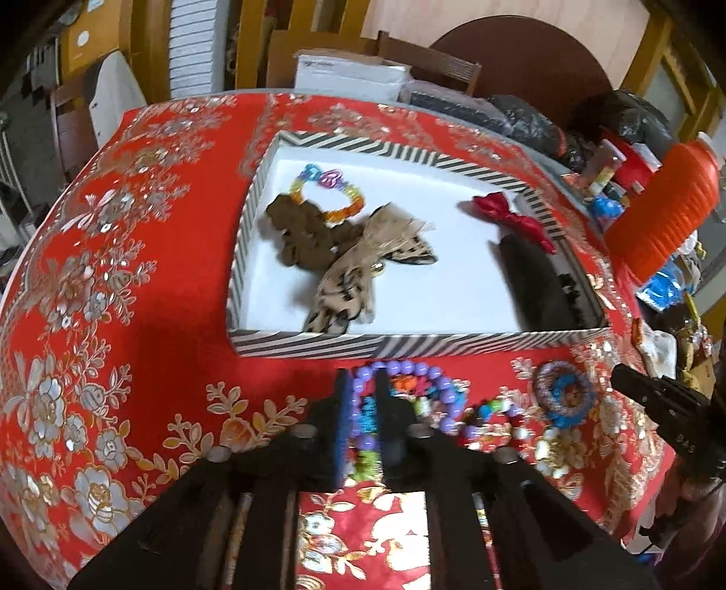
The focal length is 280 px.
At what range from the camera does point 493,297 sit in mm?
224

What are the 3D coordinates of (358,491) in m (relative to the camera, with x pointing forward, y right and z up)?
(0.127, -0.003, -0.101)

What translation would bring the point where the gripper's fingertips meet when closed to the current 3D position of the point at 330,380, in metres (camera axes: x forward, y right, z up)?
(0.029, -0.019, -0.009)

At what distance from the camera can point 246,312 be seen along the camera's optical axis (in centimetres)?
15.9

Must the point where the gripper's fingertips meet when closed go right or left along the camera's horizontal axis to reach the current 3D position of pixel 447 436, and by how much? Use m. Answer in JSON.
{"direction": "right", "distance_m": 0.025}

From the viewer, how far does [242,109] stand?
1.133 feet

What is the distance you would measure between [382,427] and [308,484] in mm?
29

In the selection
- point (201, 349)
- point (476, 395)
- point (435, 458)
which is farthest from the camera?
point (476, 395)

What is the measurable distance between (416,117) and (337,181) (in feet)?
1.107

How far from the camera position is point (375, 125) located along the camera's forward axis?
382mm

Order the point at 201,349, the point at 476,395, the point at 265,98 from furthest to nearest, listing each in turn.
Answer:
the point at 265,98, the point at 476,395, the point at 201,349

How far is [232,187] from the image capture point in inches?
9.17

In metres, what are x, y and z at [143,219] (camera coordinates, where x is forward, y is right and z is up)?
(0.190, -0.203, 0.079)

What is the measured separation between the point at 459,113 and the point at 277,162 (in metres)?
0.573

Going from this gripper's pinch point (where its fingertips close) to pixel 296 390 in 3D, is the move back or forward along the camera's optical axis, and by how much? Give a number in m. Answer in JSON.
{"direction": "forward", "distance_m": 0.021}

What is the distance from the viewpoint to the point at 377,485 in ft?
0.429

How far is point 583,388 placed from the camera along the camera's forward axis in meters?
0.190

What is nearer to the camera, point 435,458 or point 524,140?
point 435,458

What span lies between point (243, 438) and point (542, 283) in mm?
252

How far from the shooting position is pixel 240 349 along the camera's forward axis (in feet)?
0.458

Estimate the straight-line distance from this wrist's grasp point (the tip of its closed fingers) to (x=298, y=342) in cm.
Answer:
3.6

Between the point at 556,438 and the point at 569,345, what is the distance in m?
0.101

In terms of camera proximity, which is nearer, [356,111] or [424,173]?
[424,173]

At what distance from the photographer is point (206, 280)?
17.5 cm

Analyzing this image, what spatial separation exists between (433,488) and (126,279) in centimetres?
23.3

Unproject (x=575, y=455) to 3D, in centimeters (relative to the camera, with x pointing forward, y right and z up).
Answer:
(15.8, 17.8, -12.6)

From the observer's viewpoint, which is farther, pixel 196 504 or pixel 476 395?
pixel 476 395
